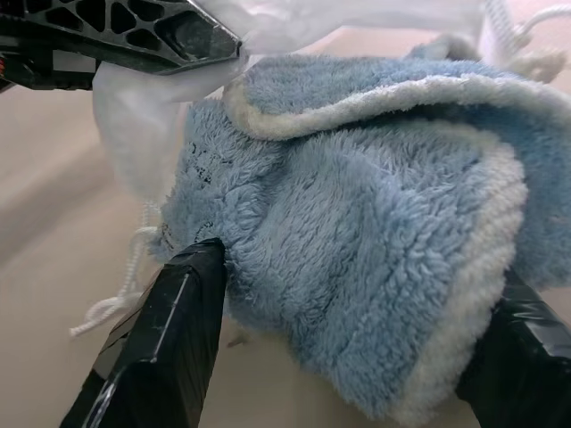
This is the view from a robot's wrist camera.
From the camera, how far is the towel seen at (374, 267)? About 6.4 cm.
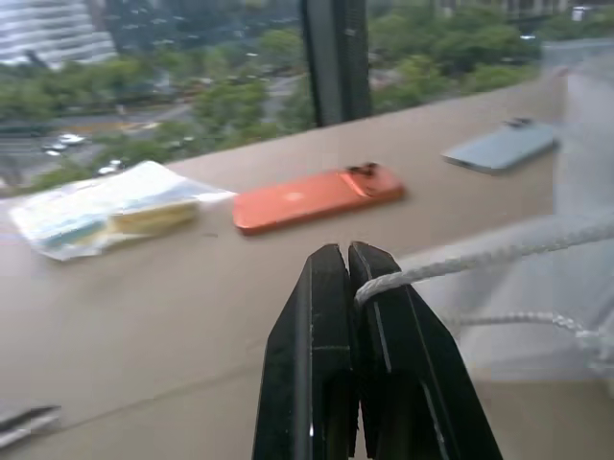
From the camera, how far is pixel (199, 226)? About 37.1 cm.
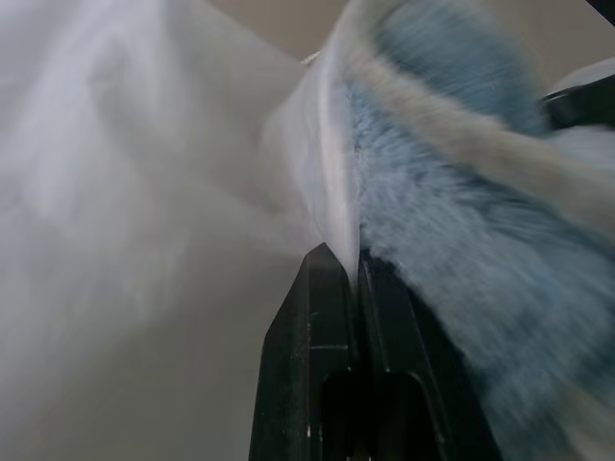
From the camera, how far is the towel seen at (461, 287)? About 6.5 cm.
